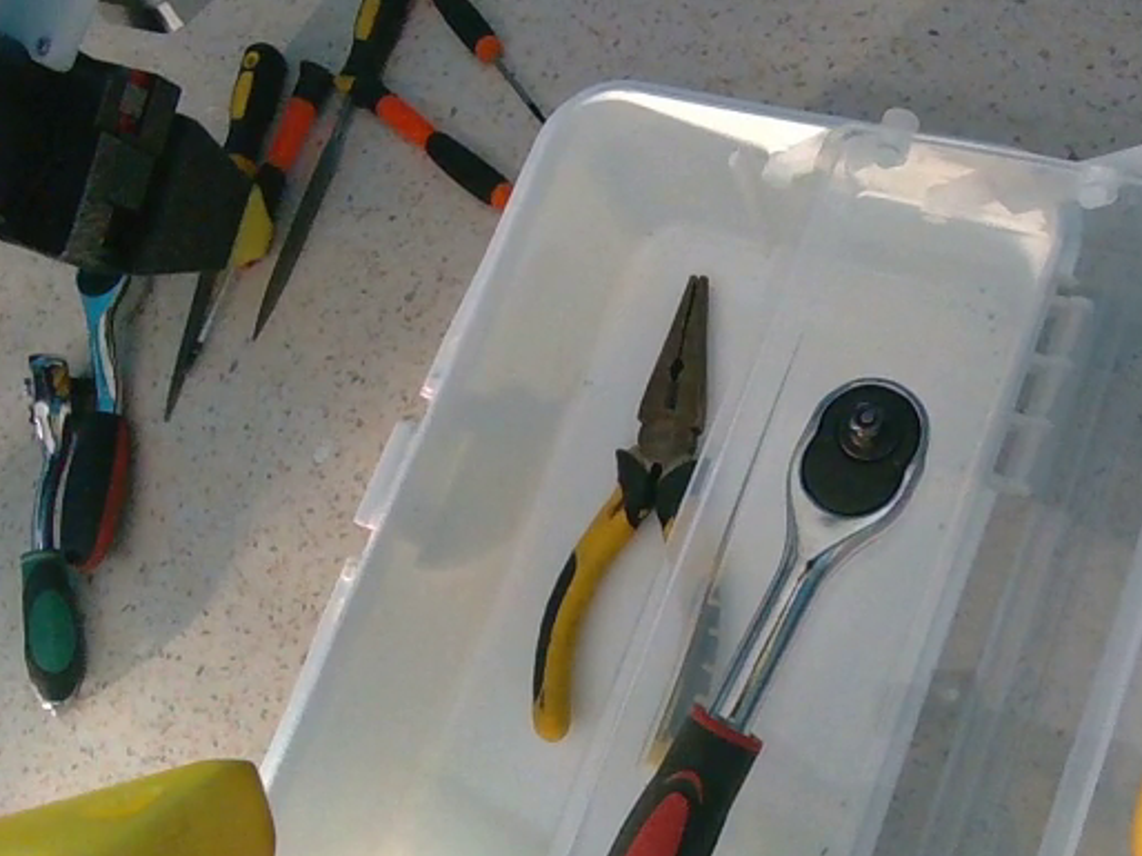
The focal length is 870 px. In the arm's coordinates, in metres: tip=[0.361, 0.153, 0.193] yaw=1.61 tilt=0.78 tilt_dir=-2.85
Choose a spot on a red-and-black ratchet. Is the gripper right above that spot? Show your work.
Red-and-black ratchet: at (743, 712)
Going straight down, the gripper lands at: (844, 758)
Error right in the image: about -0.014 m
Error up in the image: about 0.013 m
Image right, in the arm's axes = (cos(yaw), sin(yaw)) = (cos(1.61), sin(1.61)) = (-0.039, 0.999)
Image up, in the arm's axes = (-sin(yaw), cos(yaw)) = (-0.999, -0.039)
Move = error right * image right + error up * image up = -0.014 * (-0.039, 0.999) + 0.013 * (-0.999, -0.039) = (-0.012, -0.014) m
New position = tip + move = (0.361, 0.153) + (-0.012, -0.014) = (0.349, 0.139) m
Distance to move = sqrt((-0.012)^2 + (-0.014)^2) = 0.018 m
Lined up (within 0.02 m)? 0.018 < 0.02, so yes
